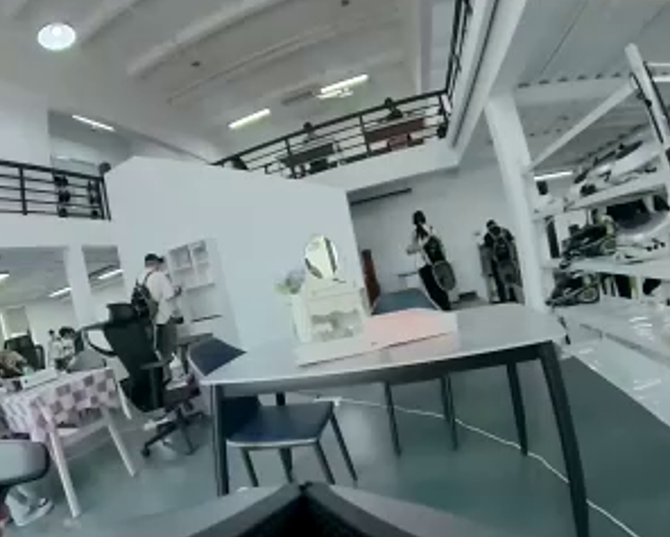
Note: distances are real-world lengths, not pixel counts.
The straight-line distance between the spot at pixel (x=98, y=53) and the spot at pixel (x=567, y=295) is 8.54 m.
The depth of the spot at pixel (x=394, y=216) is 6.31 m.
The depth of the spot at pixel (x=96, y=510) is 1.39 m.
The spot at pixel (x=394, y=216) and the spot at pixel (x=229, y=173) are 3.02 m apart.
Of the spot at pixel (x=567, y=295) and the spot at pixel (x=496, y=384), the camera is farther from the spot at pixel (x=567, y=295).
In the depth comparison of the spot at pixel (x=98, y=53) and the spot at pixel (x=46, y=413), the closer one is the spot at pixel (x=46, y=413).
